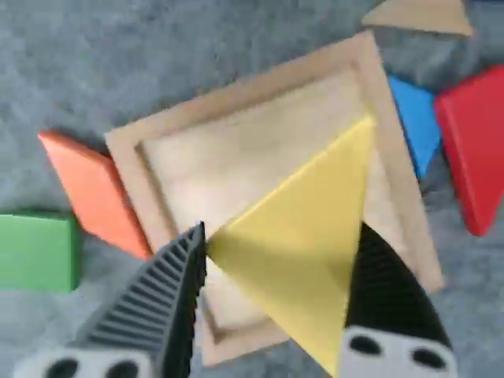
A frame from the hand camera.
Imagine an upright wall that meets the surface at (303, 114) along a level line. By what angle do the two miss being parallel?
75°
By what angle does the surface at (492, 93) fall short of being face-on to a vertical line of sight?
11°
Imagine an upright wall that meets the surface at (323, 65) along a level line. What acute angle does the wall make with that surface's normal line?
21°
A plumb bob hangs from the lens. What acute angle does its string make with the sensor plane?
81°
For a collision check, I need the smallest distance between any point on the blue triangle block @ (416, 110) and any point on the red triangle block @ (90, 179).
12 cm
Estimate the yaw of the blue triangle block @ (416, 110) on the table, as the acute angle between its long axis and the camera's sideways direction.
72°
